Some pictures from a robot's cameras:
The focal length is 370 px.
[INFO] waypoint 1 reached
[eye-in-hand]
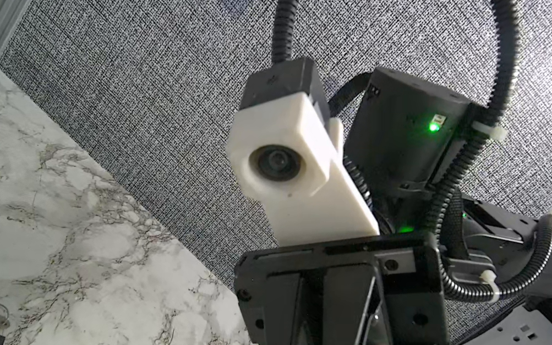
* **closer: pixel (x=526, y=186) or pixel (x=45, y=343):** Pixel (x=45, y=343).
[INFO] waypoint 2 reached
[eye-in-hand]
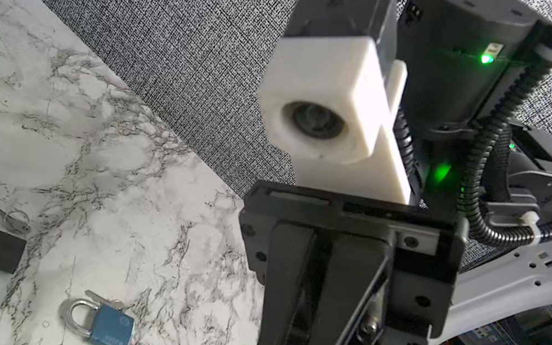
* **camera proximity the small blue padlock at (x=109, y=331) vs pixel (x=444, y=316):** Pixel (x=444, y=316).
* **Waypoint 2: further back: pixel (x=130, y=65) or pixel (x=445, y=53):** Pixel (x=130, y=65).
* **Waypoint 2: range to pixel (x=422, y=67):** 19.4 centimeters.
